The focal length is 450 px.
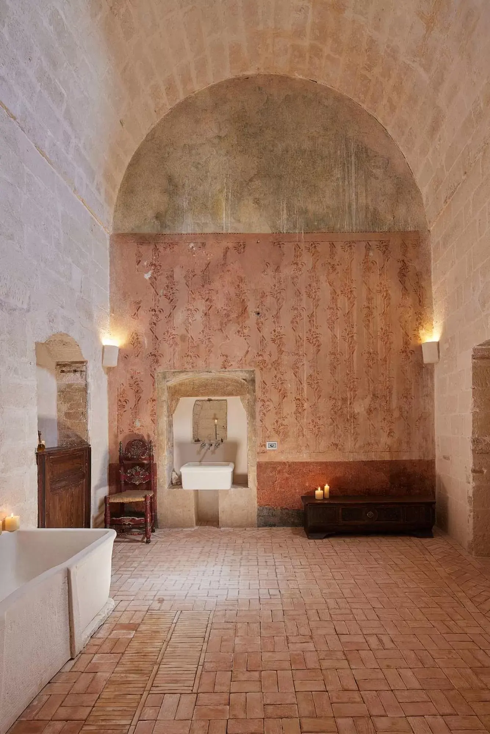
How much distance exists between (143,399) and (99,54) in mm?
3986

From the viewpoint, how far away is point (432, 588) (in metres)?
4.08

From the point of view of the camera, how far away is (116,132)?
561 centimetres

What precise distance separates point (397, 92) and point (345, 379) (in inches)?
143

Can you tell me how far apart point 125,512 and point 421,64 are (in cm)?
643

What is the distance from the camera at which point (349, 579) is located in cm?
431

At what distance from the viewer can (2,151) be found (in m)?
3.62

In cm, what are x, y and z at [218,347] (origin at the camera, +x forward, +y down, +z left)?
(621, -27, 36)

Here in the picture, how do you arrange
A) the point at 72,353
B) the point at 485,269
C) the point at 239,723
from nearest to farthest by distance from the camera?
1. the point at 239,723
2. the point at 485,269
3. the point at 72,353

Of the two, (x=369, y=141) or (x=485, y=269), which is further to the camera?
(x=369, y=141)

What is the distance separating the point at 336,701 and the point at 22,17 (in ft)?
17.4

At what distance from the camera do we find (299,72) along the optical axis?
6207mm

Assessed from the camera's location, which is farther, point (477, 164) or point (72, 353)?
point (72, 353)

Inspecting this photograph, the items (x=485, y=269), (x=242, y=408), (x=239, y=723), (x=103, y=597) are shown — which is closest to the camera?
(x=239, y=723)

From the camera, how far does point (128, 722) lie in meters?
2.42

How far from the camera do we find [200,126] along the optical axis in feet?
20.7

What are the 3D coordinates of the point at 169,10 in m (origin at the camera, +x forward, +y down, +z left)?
(5.06, -3.99, 0.84)

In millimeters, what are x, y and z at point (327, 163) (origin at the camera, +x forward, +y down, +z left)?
(6293, -2837, -1148)

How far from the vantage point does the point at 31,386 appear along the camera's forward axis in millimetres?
4051

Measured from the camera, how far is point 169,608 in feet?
12.4

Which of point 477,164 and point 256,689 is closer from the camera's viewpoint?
point 256,689

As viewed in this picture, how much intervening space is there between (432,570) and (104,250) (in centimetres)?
542

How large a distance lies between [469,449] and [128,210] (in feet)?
17.4
